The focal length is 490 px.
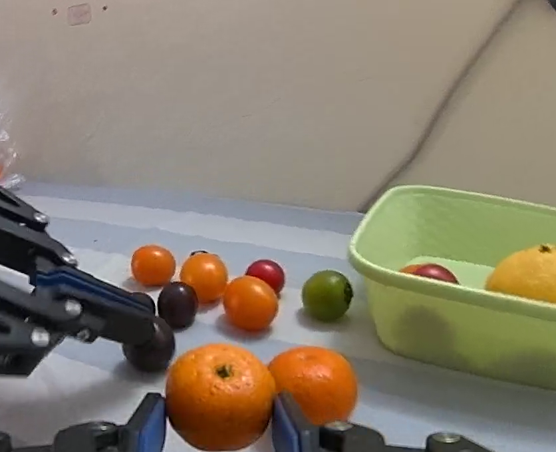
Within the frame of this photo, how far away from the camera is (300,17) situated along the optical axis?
0.46 m

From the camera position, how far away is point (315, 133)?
0.50m

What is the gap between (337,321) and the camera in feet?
0.96

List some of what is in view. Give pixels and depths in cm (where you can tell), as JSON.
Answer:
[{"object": "red tomato", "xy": [266, 273]}, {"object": "green tomato", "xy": [326, 295], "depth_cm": 28.5}, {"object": "dark plum", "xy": [152, 349], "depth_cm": 23.4}, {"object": "lemon", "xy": [540, 278], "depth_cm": 22.6}, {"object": "orange", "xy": [219, 405], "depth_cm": 13.0}, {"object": "light green tub", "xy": [495, 345], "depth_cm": 22.4}]

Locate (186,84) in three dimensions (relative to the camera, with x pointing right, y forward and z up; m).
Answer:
(-0.097, 0.527, 0.157)

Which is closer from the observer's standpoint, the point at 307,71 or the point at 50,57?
the point at 307,71

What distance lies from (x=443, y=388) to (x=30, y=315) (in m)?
0.19

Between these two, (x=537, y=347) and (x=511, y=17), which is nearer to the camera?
(x=537, y=347)

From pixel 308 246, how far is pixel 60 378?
0.759 feet

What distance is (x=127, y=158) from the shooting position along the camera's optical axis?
58.3 cm

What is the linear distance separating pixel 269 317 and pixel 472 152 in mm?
297

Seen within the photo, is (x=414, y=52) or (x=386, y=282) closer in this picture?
(x=386, y=282)

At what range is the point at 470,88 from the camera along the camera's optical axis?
0.44 m

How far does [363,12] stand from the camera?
1.456 ft

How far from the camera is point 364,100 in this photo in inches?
18.73

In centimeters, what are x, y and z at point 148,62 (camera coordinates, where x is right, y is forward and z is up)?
(-14.1, 53.0, 18.8)

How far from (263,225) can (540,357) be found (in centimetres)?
28.9

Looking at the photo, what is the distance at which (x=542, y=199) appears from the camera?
44.8cm
